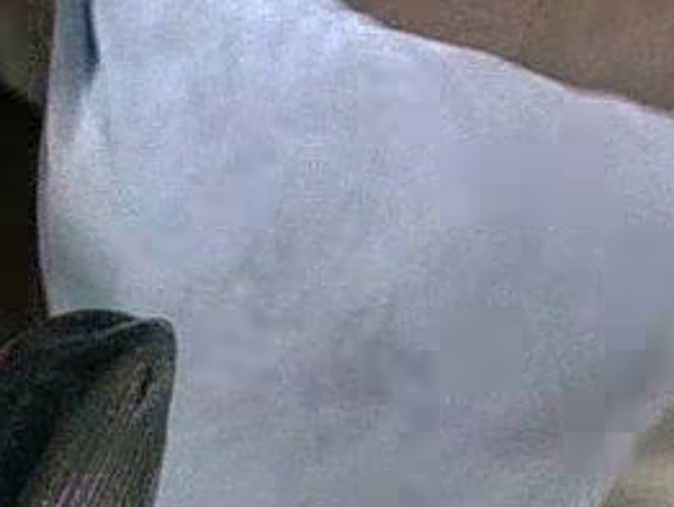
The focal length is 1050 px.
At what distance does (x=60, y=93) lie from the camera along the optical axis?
0.348 meters

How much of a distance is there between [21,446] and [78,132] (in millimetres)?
282

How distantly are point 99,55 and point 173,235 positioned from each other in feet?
0.203

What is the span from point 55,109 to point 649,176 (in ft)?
0.642

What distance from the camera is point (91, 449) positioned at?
82 mm

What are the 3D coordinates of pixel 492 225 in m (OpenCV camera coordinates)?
(0.048, -0.009, 0.322)

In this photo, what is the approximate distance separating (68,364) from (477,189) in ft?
0.809

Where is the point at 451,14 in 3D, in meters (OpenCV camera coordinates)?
(0.039, -0.082, 0.355)

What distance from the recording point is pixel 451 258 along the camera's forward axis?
1.059ft

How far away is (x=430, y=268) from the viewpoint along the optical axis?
0.324 m

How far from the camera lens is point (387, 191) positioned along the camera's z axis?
1.044 ft

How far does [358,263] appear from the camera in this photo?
1.060 ft

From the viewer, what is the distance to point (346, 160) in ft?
1.044

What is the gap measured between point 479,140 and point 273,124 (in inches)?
2.50

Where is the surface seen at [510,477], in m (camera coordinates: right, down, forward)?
(0.062, 0.080, 0.369)

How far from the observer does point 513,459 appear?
0.364 m

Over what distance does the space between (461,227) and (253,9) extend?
94 mm

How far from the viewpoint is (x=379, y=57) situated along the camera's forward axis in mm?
324
